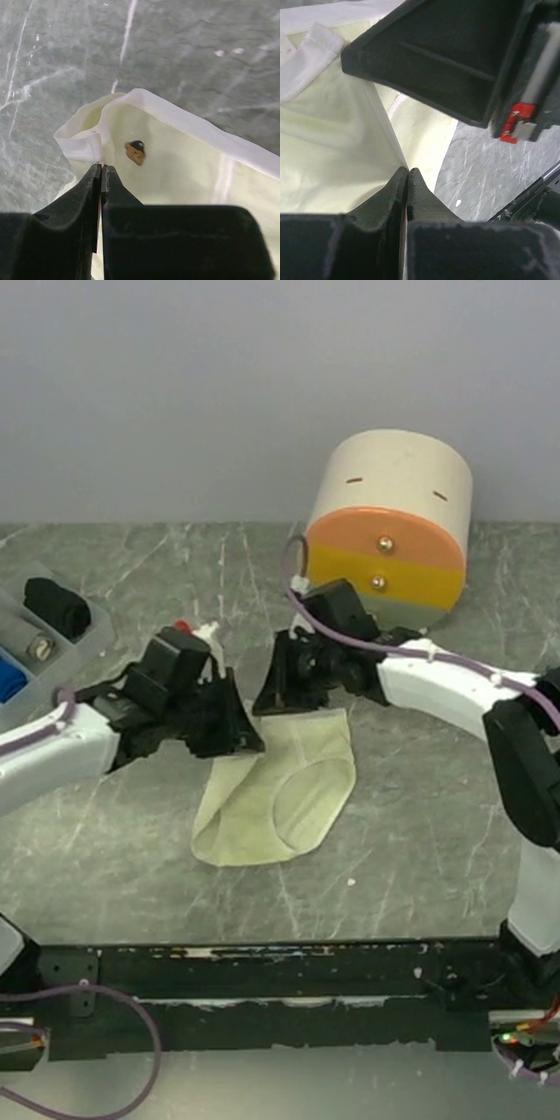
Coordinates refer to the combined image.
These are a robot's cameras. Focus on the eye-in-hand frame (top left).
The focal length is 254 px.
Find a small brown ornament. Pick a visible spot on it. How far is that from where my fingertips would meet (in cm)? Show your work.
Where the fingertips would meet: pixel (103, 170), depth ≈ 14.9 cm
Small brown ornament: pixel (135, 153), depth ≈ 20.9 cm
Ahead = object depth - fingertip depth = 20.9 - 14.9 = 6.0 cm
Right of the fingertips ≈ 2.4 cm
Down from the fingertips ≈ -0.7 cm
Straight-line distance = √(ahead² + right² + down²) = √(6.0² + 2.4² + (-0.7)²) = 6.5 cm
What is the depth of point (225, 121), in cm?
16.5
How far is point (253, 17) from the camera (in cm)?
14.0
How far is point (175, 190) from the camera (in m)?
0.20
